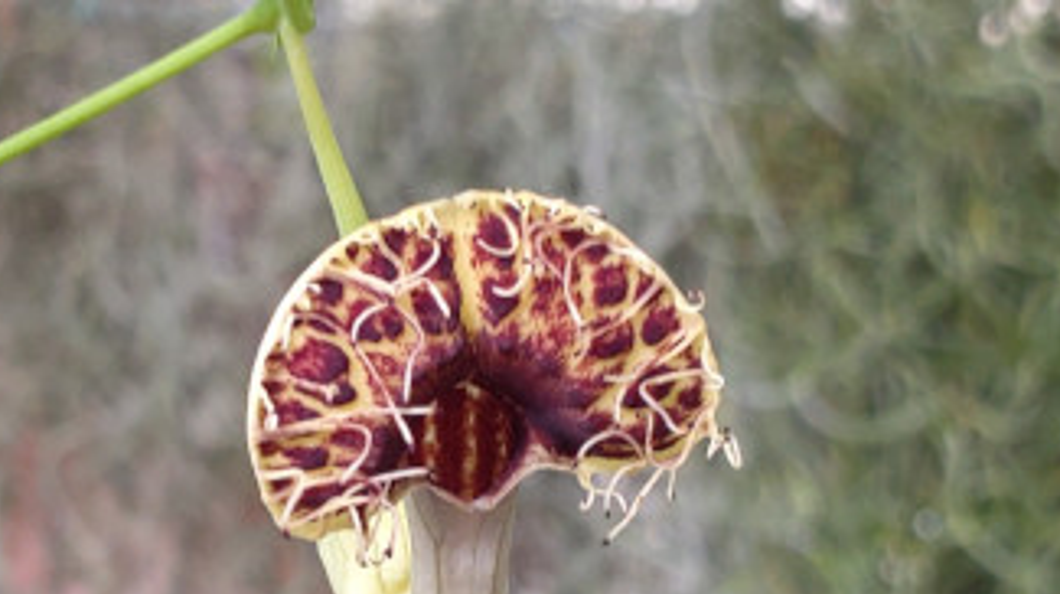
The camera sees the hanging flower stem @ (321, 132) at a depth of 18.1 centimetres.
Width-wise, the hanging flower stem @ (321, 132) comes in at 0.2 centimetres.
